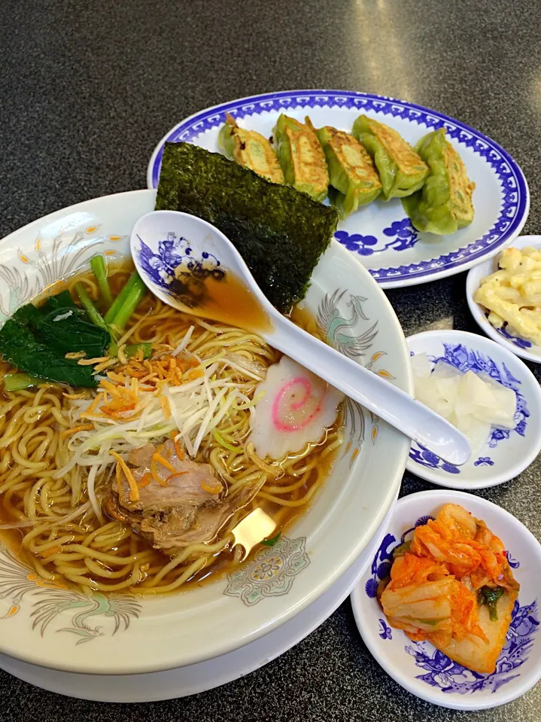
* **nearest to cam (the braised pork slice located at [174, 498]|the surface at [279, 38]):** braised pork slice located at [174, 498]
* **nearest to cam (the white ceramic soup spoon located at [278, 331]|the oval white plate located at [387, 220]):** white ceramic soup spoon
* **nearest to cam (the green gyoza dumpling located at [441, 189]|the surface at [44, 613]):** surface at [44, 613]
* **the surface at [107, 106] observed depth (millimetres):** 462
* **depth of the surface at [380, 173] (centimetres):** 39.5
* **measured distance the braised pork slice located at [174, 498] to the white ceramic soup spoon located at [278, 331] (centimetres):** 8.6
